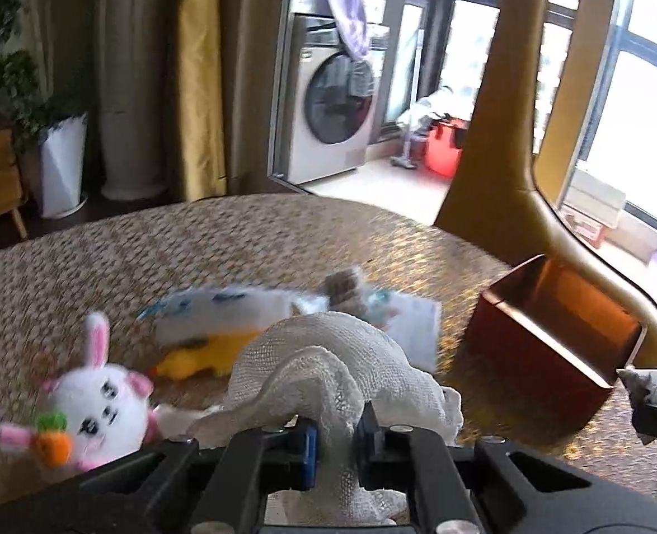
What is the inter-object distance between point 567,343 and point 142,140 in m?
1.602

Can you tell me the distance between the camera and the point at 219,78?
144.4 centimetres

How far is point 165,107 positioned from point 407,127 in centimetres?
155.3

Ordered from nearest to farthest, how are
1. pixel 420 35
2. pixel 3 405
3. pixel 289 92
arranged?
pixel 3 405, pixel 289 92, pixel 420 35

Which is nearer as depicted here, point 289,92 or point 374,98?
point 289,92

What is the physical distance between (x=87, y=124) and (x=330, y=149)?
114.9 centimetres

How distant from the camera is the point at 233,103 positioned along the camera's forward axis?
150.1 cm

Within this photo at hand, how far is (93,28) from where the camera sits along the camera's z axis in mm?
1266

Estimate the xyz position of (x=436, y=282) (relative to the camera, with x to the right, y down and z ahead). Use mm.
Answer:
(142, 20, 541)

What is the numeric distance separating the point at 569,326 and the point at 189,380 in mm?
475

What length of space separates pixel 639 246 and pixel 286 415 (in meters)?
2.624

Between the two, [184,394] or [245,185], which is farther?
[245,185]

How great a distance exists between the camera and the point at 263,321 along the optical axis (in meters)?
0.371

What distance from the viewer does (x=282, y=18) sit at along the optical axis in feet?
4.345

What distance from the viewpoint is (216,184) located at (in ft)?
5.466

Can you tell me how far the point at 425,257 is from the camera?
58.9cm

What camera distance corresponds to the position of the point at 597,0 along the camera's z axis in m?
0.678

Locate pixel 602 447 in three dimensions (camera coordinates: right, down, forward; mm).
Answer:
(285, 179, 335)

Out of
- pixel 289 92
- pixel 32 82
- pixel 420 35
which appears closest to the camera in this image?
pixel 32 82

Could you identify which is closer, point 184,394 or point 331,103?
point 184,394

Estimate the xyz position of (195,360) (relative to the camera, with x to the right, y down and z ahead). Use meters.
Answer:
(-0.121, 0.083, 0.360)

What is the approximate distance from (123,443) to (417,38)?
8.643 feet

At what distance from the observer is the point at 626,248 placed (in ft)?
6.648
